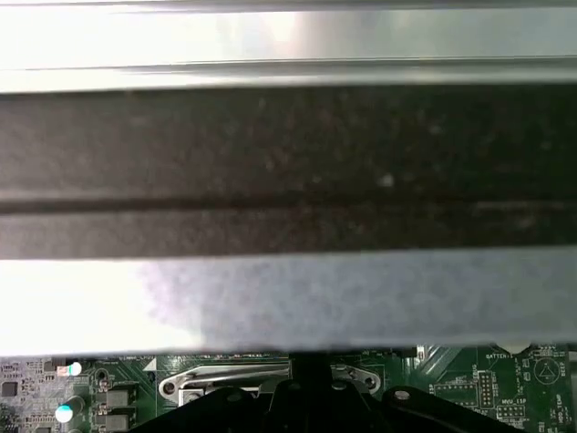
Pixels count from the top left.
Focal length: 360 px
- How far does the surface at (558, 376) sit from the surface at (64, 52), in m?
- ~0.312 meters.
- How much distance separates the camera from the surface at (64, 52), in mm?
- ~207 millimeters.
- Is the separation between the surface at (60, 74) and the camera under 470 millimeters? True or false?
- True.
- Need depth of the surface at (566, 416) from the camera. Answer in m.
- ~0.167 meters.
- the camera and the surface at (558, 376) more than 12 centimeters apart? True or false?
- True.
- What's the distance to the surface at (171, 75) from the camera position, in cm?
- ~20.8 centimeters.
